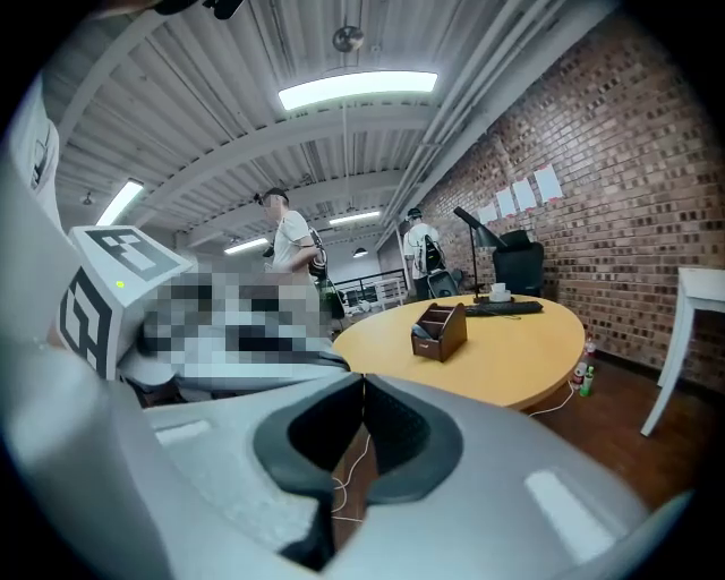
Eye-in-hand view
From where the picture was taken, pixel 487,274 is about 207.9 centimeters away.
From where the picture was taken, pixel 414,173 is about 262.8 centimeters away.
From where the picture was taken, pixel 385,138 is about 210.7 centimeters away.
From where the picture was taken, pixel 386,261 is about 497.2 centimeters away.
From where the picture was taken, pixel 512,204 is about 137.3 centimeters away.
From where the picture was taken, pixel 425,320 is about 50.9 centimeters away.
